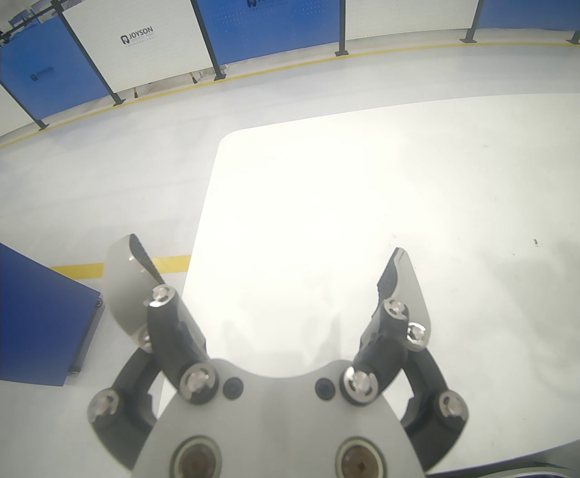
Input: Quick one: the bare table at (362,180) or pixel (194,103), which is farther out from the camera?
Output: Pixel (194,103)
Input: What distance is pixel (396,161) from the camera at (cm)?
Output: ~38.6cm
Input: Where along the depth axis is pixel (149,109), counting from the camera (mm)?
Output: ~2561mm
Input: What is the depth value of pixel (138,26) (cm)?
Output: ~231.4cm
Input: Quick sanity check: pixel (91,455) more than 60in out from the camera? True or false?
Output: False
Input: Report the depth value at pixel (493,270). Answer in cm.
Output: ~25.3cm
